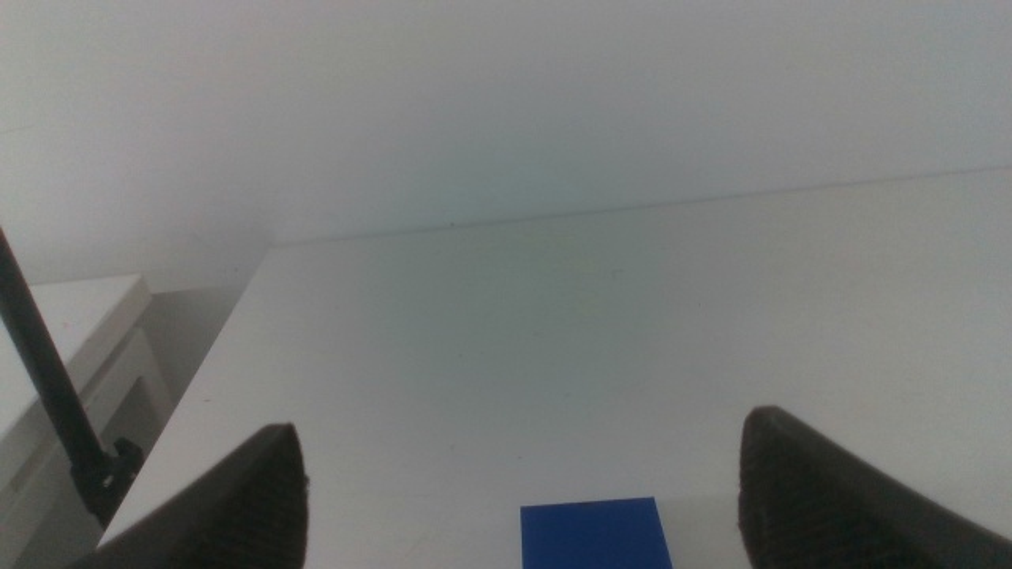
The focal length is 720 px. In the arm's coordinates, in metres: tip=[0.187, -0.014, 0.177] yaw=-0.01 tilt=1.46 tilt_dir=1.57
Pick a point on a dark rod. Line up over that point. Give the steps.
Dark rod: at (48, 380)
Where the gripper would land: below the image
Offset right in the image ≈ -0.303 m
Offset up in the image ≈ 0.280 m
Image right, in the arm's axes = (cos(yaw), sin(yaw)) = (cos(-0.01), sin(-0.01)) = (1.000, -0.010)
Image up, in the arm's axes = (-sin(yaw), cos(yaw)) = (0.010, 1.000)
Move = offset right * image right + offset up * image up = -0.303 * (1.000, -0.010) + 0.280 * (0.010, 1.000) = (-0.300, 0.283) m
Goal = tip + move = (0.187, -0.014) + (-0.300, 0.283) = (-0.113, 0.269) m
Length of the move = sqrt((-0.300)^2 + 0.283^2) = 0.412 m
Lined up before moving (within 0.02 m)? 0.412 >= 0.02, so no
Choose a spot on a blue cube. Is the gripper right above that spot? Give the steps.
Blue cube: at (596, 531)
Where the gripper would land: below the image
Offset right in the image ≈ 0.019 m
Offset up in the image ≈ 0.095 m
Image right, in the arm's axes = (cos(yaw), sin(yaw)) = (cos(-0.01), sin(-0.01)) = (1.000, -0.010)
Image up, in the arm's axes = (-sin(yaw), cos(yaw)) = (0.010, 1.000)
Move = offset right * image right + offset up * image up = 0.019 * (1.000, -0.010) + 0.095 * (0.010, 1.000) = (0.020, 0.095) m
Goal = tip + move = (0.187, -0.014) + (0.020, 0.095) = (0.207, 0.081) m
Length of the move = sqrt(0.020^2 + 0.095^2) = 0.097 m
Lined up (within 0.02 m)? 0.097 >= 0.02, so no
